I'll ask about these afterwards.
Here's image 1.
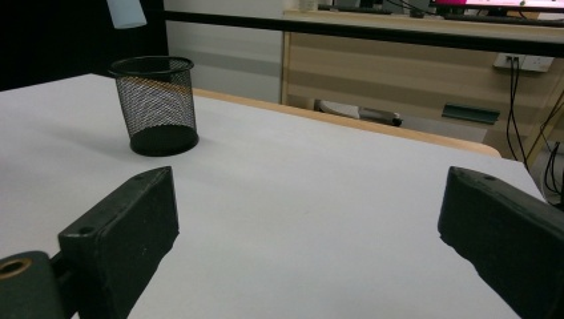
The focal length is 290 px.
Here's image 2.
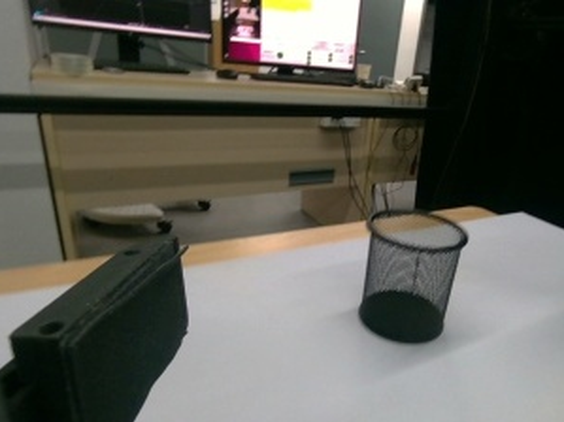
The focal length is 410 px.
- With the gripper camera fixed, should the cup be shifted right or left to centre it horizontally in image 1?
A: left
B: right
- B
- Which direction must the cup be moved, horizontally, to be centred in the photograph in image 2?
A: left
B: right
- A
